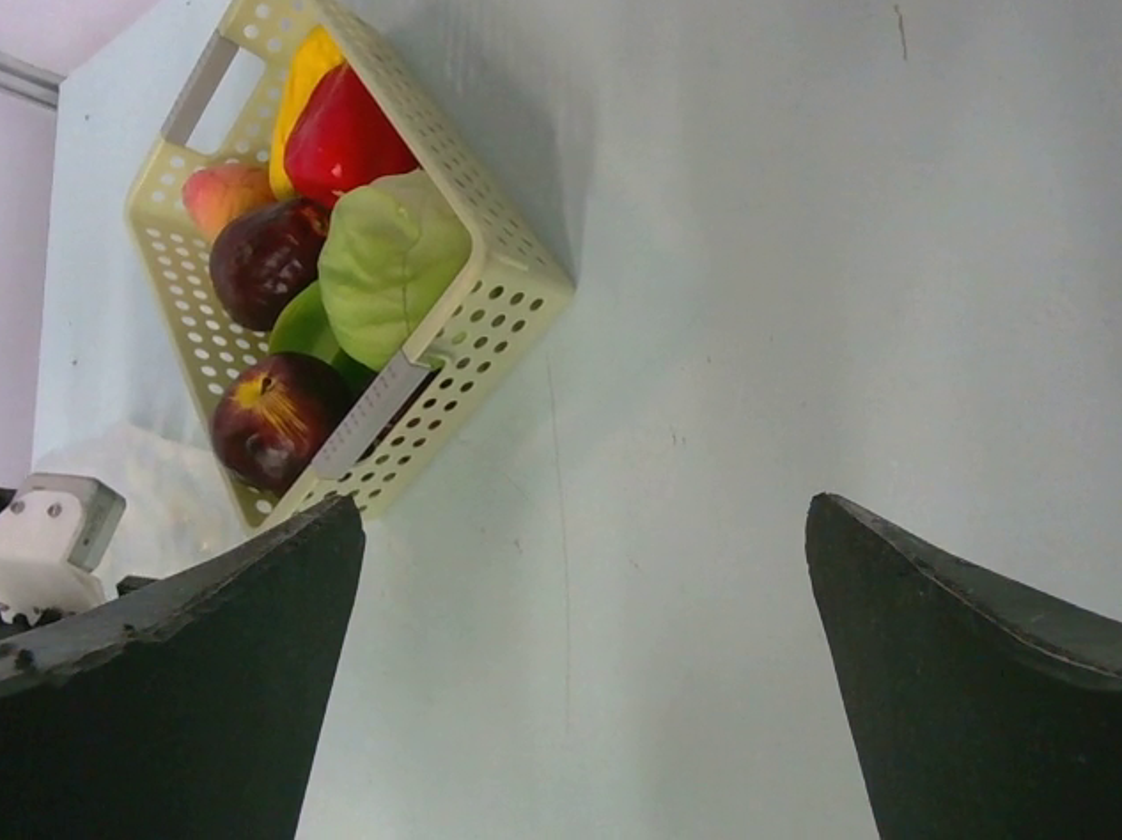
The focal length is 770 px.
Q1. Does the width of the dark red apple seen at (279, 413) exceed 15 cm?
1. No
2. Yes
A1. 1. No

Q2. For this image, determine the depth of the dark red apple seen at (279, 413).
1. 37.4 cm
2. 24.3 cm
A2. 1. 37.4 cm

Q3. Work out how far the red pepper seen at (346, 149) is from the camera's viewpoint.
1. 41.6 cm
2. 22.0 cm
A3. 1. 41.6 cm

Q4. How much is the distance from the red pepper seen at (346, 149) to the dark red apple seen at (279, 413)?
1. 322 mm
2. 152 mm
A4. 2. 152 mm

